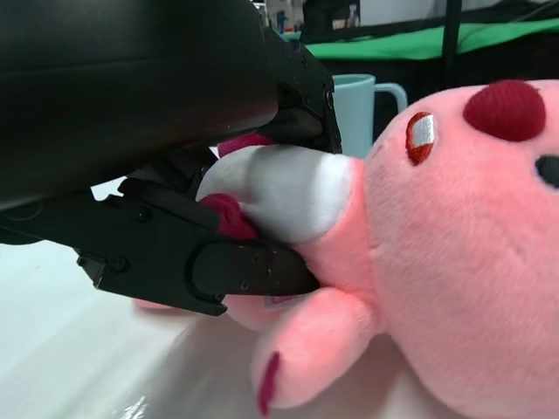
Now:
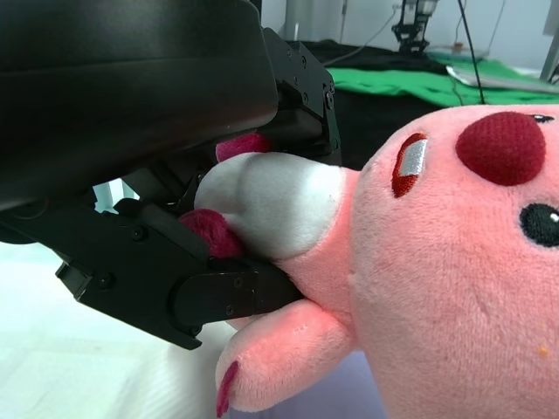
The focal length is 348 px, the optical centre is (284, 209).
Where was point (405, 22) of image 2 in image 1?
out of view
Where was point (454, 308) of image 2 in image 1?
moved
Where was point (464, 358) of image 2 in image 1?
moved
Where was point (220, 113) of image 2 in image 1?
on the gripper
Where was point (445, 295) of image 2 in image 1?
moved
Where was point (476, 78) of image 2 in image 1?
out of view
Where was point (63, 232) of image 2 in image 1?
on the gripper
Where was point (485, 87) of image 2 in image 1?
out of view
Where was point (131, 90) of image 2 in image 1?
on the gripper
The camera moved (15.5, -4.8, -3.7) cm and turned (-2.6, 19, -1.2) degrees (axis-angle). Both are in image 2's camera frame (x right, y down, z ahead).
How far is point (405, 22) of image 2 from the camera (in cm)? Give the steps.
Match in image 1: out of view, so can't triangulate
Depth by eye ≈ 108.6 cm
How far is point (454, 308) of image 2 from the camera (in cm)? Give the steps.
Match in image 1: it moved, so can't triangulate
Depth by eye ≈ 7.4 cm
